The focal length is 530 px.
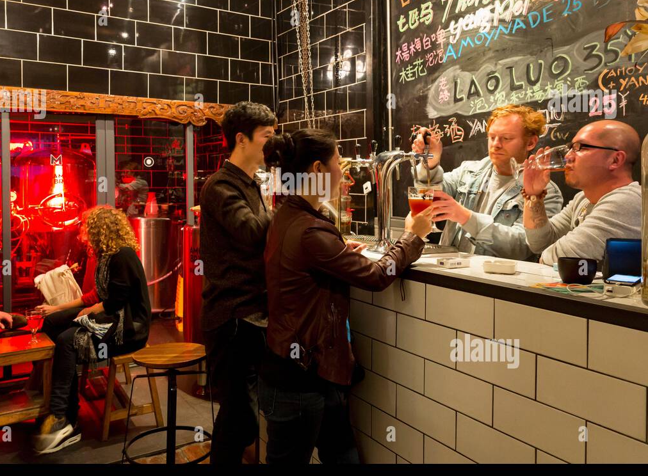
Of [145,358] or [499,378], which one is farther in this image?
[145,358]

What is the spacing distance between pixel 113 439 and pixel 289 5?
3.60 metres

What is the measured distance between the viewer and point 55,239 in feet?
13.6

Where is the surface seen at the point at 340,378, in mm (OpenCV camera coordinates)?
(48, 424, 1613)

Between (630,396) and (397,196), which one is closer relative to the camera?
(630,396)

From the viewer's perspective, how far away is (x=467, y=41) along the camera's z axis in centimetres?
282

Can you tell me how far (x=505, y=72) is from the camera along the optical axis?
8.59ft

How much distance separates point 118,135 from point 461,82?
9.13ft

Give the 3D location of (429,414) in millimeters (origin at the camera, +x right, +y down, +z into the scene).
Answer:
(314, 526, 1611)

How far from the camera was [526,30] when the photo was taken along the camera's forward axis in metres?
2.49

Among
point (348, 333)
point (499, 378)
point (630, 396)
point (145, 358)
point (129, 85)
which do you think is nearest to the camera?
point (630, 396)

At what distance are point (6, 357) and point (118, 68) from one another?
7.56 ft

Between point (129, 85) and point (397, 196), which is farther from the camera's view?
point (129, 85)

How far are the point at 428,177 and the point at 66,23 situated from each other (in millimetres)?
3313

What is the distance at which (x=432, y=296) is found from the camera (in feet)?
5.22

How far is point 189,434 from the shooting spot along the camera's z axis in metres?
3.25

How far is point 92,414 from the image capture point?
3.63 metres

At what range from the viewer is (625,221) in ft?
5.12

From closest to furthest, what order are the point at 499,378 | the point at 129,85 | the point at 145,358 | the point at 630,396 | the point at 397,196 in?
the point at 630,396
the point at 499,378
the point at 145,358
the point at 397,196
the point at 129,85

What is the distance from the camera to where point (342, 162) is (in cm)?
236

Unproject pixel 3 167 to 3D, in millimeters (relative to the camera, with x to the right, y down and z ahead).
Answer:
(-2419, -528, 3820)

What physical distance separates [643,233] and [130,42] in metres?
3.96
